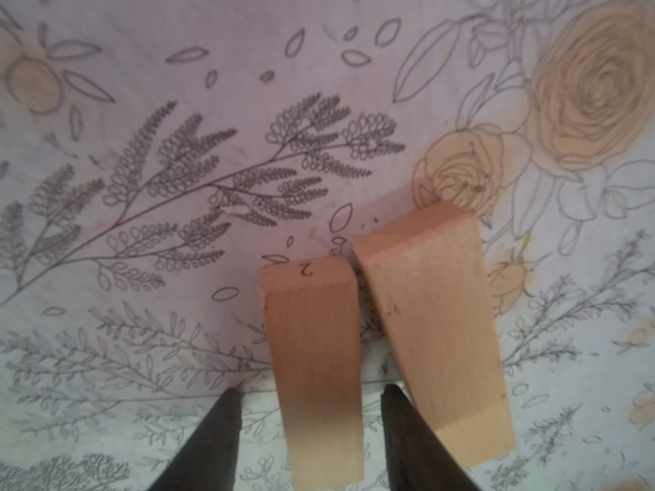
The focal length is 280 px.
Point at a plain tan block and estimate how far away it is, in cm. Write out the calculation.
Pixel: (422, 261)
Edges: (395, 357), (493, 319)
Size in pixels = sqrt((493 - 395)**2 + (357 - 319)**2) = 105 px
Physical size ~ 2.9 cm
Depth = focal length * physical size / size in pixels = 280 * 2.9 / 105 = 7.7 cm
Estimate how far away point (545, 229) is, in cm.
8.8
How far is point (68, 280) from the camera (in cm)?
7.9
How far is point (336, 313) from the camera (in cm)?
7.2
